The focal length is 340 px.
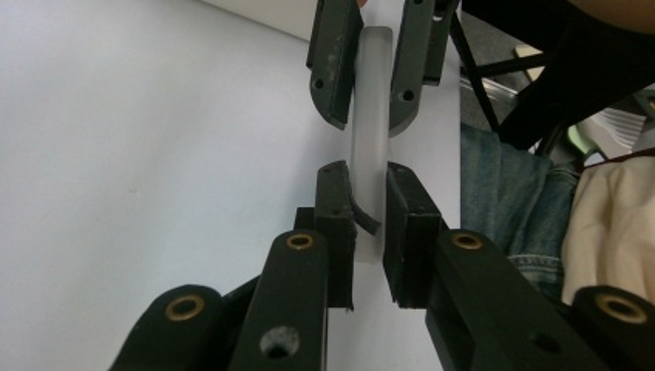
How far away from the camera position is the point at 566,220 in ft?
1.00

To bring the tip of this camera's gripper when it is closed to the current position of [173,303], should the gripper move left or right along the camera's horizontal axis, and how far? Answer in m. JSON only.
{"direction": "left", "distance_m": 0.037}

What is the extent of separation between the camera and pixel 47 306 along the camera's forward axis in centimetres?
18.0

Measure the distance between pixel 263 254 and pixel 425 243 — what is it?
16.4cm

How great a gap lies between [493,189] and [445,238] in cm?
27.9

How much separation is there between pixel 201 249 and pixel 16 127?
139 mm

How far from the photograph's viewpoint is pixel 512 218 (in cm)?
31.2

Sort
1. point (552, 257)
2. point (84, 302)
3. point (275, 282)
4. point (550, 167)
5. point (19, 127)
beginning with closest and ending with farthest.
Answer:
point (275, 282) < point (84, 302) < point (19, 127) < point (552, 257) < point (550, 167)

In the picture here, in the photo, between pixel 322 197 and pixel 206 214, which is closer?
pixel 322 197

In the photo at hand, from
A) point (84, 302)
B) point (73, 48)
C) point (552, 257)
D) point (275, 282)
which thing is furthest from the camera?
point (552, 257)

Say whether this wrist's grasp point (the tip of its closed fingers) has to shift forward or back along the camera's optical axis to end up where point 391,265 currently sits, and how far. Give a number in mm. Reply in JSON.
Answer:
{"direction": "back", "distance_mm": 23}

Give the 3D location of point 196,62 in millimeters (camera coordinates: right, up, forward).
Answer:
(-103, 97, 266)

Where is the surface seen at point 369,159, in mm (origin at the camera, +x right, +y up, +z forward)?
(13, 7, 101)

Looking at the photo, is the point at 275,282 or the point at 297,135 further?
the point at 297,135

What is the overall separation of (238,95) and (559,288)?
0.31 metres

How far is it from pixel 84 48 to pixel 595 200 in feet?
1.43

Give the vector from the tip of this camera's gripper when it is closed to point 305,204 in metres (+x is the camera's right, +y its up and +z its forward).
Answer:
(-0.026, -0.008, 0.135)

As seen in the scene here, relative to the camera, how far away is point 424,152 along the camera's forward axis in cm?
29.9

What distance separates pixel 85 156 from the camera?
0.21 metres

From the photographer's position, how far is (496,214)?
1.022ft

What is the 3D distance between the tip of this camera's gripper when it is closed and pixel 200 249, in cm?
14.1

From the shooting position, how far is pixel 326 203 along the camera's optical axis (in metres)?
0.09

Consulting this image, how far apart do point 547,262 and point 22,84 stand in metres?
0.42

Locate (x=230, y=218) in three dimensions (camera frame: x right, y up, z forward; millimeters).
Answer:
(-65, -23, 228)

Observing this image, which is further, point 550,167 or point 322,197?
point 550,167

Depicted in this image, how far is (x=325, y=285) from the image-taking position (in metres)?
0.06

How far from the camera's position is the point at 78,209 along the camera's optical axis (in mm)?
202
